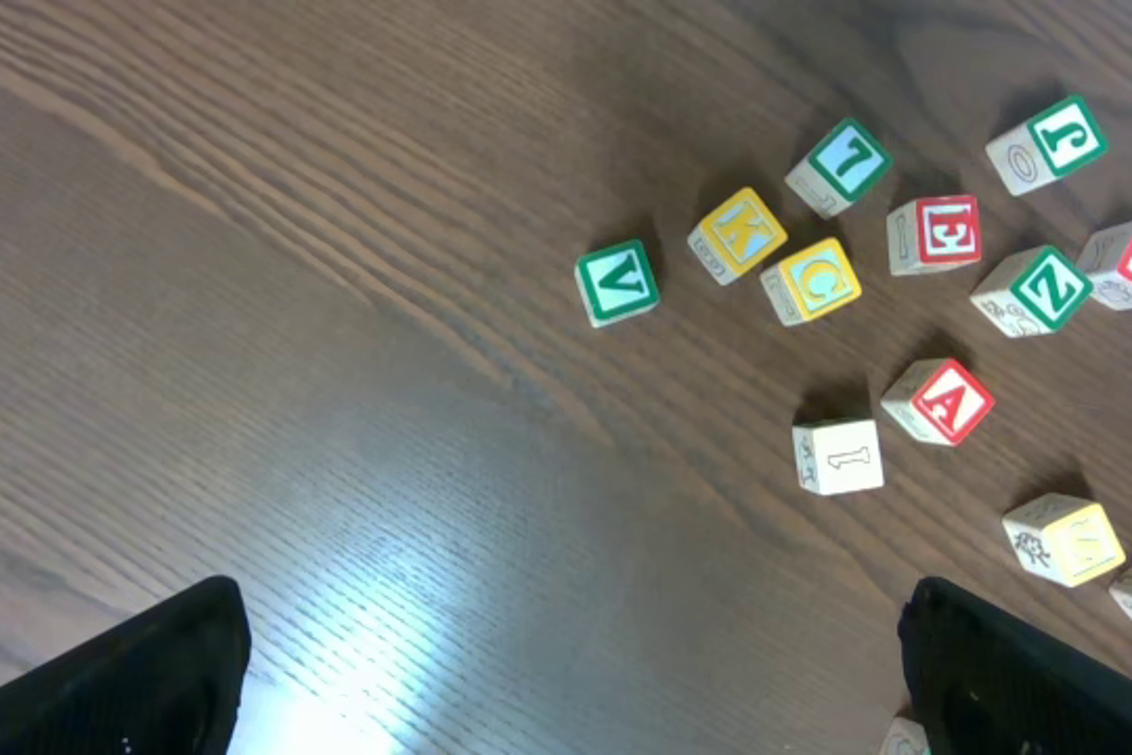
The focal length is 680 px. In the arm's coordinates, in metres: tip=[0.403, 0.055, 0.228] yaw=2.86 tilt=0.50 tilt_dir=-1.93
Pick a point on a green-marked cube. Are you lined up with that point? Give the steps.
Green-marked cube: pixel (617, 286)
Where the gripper would land: (544, 470)
Offset right in the image ≈ 0.031 m
Offset up in the image ≈ 0.084 m
Image right, in the arm's axes = (cos(yaw), sin(yaw)) = (cos(2.86), sin(2.86)) = (-0.961, 0.278)
Image up, in the arm's axes = (-sin(yaw), cos(yaw)) = (-0.278, -0.961)
Move = offset right × image right + offset up × image up = 0.031 × (-0.961, 0.278) + 0.084 × (-0.278, -0.961) = (-0.053, -0.072) m
Target = tip + move = (0.403, 0.055) + (-0.053, -0.072) = (0.350, -0.017) m
Distance to move = √((-0.053)² + (-0.072)²) = 0.089 m
Lined up (within 0.02 m)? 0.089 ≥ 0.02, so no
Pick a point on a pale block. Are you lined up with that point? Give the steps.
Pale block: pixel (837, 447)
Where the gripper would land: (544, 470)
Offset right in the image ≈ 0.129 m
Offset up in the image ≈ 0.013 m
Image right, in the arm's axes = (cos(yaw), sin(yaw)) = (cos(2.86), sin(2.86)) = (-0.961, 0.278)
Image up, in the arm's axes = (-sin(yaw), cos(yaw)) = (-0.278, -0.961)
Move = offset right × image right + offset up × image up = 0.129 × (-0.961, 0.278) + 0.013 × (-0.278, -0.961) = (-0.128, 0.023) m
Target = tip + move = (0.403, 0.055) + (-0.128, 0.023) = (0.275, 0.078) m
Distance to move = √((-0.128)² + 0.023²) = 0.130 m
Lined up (within 0.02 m)? 0.130 ≥ 0.02, so no
